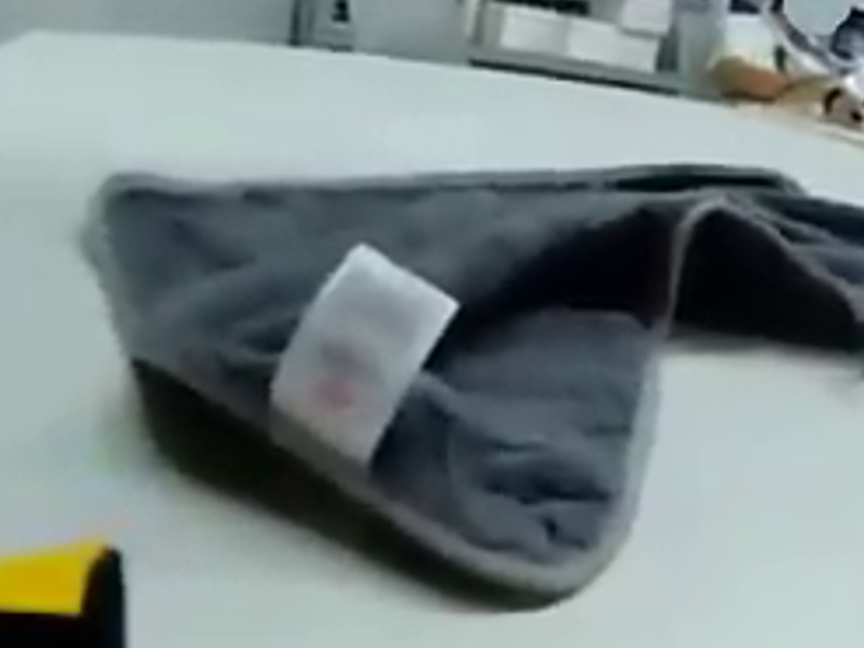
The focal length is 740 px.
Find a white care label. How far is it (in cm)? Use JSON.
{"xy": [362, 352], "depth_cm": 16.8}
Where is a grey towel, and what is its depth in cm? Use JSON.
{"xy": [557, 327], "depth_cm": 30.5}
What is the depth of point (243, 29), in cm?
259.7
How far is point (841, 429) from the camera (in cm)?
27.8
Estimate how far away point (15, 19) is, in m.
2.111
